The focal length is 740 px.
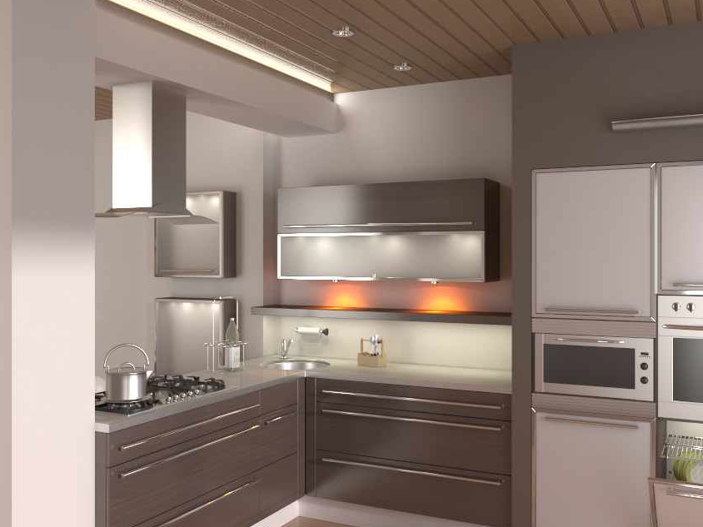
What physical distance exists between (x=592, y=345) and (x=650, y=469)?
641 millimetres

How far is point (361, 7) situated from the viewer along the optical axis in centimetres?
325

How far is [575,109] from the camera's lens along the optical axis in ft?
12.1

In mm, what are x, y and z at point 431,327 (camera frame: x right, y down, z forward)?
(506, 407, 4697)

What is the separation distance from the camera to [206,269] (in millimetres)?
5110

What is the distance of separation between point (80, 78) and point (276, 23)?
97 cm

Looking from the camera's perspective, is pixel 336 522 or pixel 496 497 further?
pixel 336 522

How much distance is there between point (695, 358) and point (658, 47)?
58.6 inches

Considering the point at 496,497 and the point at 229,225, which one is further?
the point at 229,225

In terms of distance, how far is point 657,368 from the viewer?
3556 mm

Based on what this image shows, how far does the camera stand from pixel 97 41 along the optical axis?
3083 mm

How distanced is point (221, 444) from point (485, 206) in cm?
195

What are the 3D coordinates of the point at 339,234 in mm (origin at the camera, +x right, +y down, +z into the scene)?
(-76, -183, 4637)

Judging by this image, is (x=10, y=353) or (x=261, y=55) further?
(x=261, y=55)

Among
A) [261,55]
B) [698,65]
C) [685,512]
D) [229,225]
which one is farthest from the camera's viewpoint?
[229,225]

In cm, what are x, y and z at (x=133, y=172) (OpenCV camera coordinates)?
(-104, -44, 354)

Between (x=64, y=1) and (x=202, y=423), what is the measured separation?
1955 mm

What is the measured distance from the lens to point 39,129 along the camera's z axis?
2829 mm

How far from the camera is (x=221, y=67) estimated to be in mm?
3848

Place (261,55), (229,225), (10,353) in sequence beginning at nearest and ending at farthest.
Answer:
(10,353) < (261,55) < (229,225)

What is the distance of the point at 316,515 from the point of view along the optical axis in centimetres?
450

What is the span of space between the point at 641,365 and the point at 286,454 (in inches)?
79.3

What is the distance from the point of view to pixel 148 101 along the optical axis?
3.50 m
